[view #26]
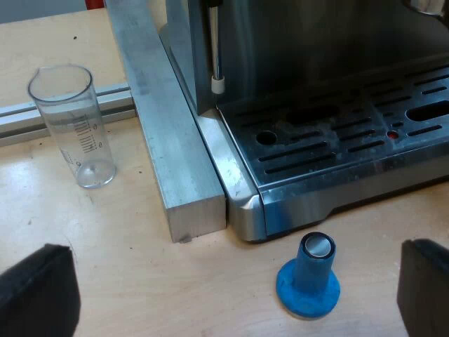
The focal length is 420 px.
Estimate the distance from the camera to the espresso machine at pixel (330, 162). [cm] About 37.1 cm.
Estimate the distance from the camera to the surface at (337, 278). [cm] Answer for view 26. About 35.2 cm.
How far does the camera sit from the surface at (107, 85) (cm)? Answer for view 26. About 53.5 cm.
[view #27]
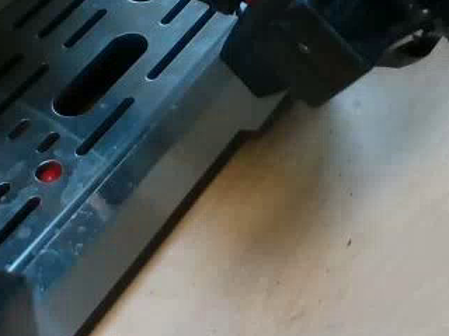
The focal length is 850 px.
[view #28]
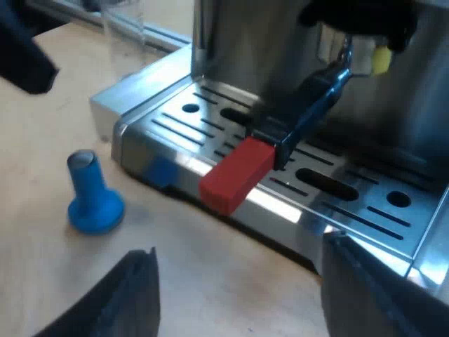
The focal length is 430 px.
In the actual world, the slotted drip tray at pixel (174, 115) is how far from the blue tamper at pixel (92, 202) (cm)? About 11.9 cm.
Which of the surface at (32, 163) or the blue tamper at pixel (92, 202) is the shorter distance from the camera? The blue tamper at pixel (92, 202).
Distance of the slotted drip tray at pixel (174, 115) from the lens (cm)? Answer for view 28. About 43.4 cm.
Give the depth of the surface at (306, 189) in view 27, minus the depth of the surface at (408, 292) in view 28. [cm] 31.0 cm.
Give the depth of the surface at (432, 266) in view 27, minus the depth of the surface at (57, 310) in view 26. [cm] 25.4 cm.
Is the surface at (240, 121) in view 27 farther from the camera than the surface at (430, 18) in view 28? Yes.
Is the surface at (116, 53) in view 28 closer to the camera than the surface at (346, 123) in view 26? No.
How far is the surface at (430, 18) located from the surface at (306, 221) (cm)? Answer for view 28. About 17.6 cm.
